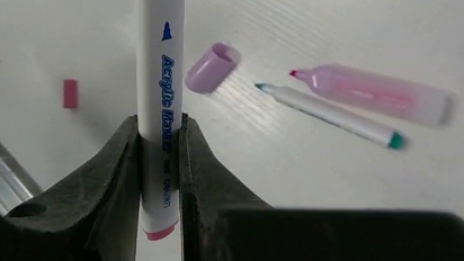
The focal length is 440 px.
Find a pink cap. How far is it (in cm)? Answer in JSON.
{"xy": [219, 61], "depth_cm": 35.9}
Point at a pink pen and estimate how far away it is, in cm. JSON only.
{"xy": [399, 98], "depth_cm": 29.7}
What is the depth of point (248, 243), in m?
0.033
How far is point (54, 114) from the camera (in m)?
0.484
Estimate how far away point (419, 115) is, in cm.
29.2
